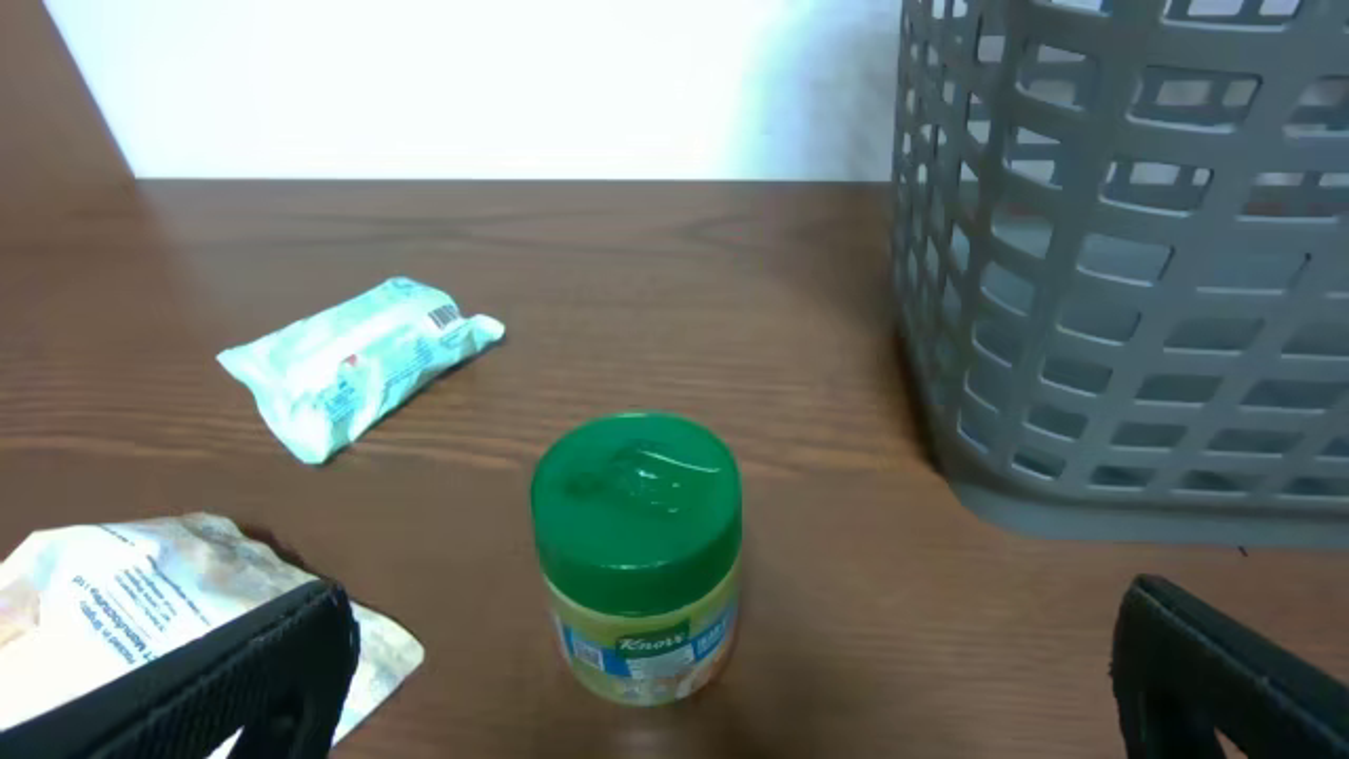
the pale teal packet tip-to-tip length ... 110 mm
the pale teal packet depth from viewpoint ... 348 mm
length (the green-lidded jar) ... 99 mm
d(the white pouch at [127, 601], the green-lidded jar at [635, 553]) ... 171 mm
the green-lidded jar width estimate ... 62 mm
